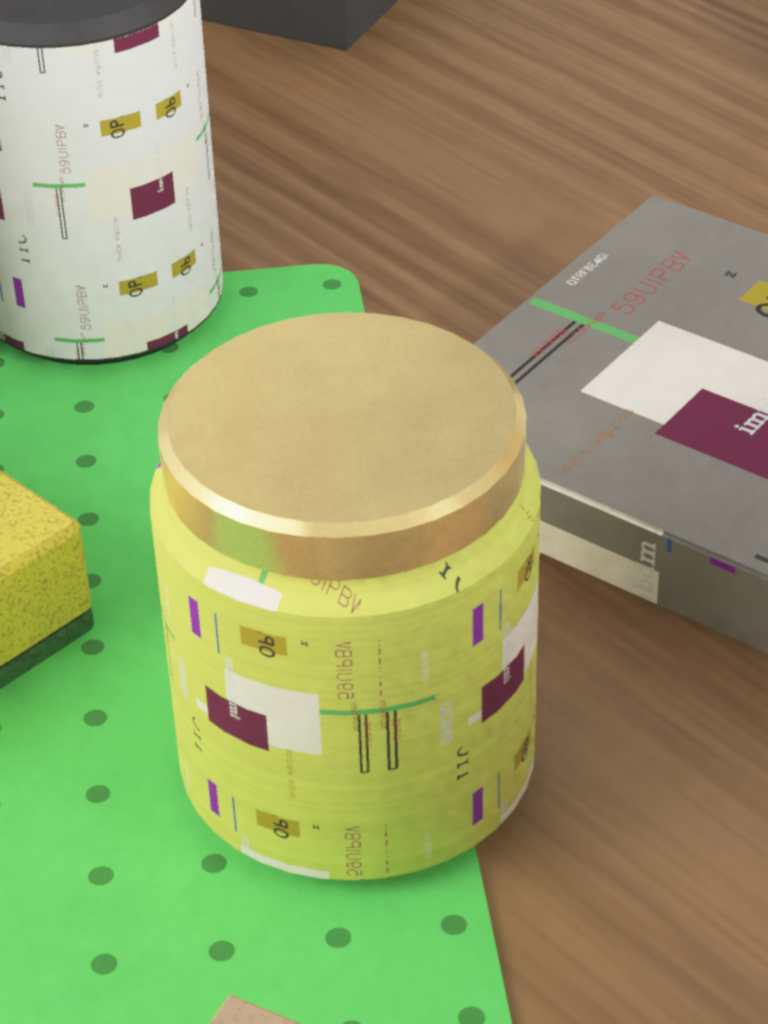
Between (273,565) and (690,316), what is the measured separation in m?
0.224

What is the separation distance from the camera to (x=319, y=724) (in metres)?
0.475

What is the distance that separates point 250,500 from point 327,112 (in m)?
0.357

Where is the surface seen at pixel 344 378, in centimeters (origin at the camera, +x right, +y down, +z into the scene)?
(-0.8, -2.8, 48.4)

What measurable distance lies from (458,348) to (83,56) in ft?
0.554

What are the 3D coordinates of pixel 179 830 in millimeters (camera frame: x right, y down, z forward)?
(-47, 73, 526)

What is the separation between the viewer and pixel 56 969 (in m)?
0.495

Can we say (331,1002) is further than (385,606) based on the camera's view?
Yes

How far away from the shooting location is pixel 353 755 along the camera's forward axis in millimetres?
480

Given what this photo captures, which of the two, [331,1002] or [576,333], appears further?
[576,333]

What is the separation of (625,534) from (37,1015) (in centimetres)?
19.1

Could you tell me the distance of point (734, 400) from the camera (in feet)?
1.995

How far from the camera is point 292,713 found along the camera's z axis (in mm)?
474

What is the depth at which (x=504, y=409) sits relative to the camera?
474mm

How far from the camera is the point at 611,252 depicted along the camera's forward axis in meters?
0.665

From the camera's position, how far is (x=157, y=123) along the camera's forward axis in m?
0.625

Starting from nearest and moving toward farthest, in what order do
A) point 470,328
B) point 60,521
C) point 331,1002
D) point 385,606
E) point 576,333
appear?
point 385,606
point 331,1002
point 60,521
point 576,333
point 470,328

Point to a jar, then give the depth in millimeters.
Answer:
[349, 592], 456 millimeters
